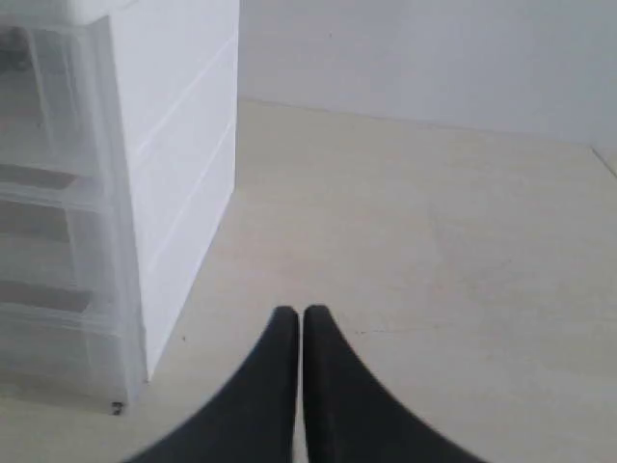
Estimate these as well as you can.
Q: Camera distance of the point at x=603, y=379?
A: 13.1 inches
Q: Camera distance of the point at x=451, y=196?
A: 20.4 inches
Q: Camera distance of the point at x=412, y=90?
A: 25.0 inches
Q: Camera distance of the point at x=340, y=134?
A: 24.0 inches
